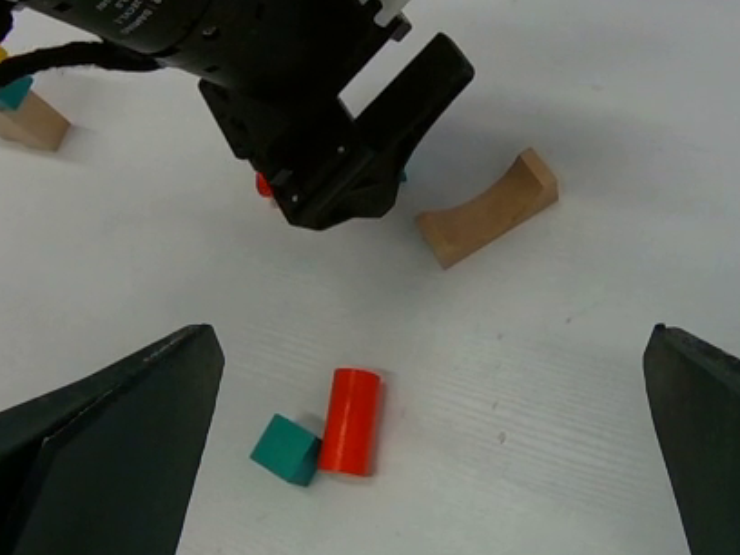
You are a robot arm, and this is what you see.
Looking at the red cylinder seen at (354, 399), you'd find the gripper off to the right in this shot.
With respect to the small teal block seen at (285, 448), the fingertips show up on the right side of the frame.
